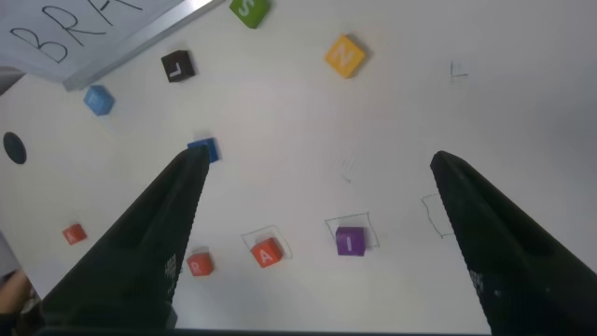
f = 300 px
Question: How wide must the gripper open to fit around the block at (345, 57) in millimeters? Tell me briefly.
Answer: The estimated width of the block at (345, 57) is 31 mm.

